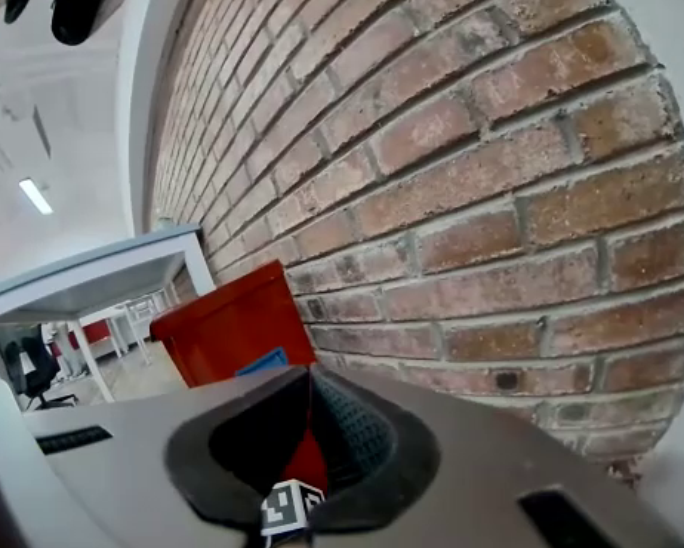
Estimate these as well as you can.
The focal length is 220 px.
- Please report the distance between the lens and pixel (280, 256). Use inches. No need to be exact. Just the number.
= 16
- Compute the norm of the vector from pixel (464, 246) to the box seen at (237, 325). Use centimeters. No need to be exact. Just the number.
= 28
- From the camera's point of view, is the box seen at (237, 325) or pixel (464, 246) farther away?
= box seen at (237, 325)
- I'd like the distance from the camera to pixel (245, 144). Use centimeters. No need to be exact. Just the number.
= 37
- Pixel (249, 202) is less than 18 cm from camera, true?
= No
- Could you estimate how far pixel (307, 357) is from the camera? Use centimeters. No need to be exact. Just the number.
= 35
